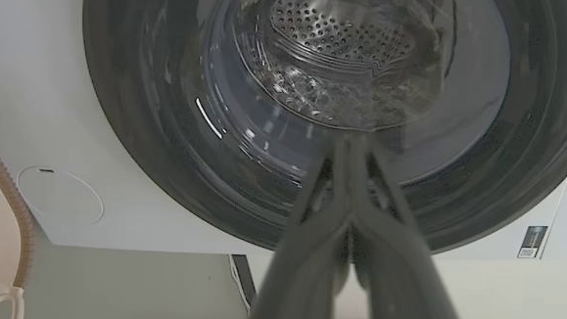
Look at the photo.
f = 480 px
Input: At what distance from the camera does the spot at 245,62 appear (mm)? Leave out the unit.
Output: 551
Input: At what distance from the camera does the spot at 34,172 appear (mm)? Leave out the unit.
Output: 703
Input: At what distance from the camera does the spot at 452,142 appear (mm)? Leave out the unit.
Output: 548
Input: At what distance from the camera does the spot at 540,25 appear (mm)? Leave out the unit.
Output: 414
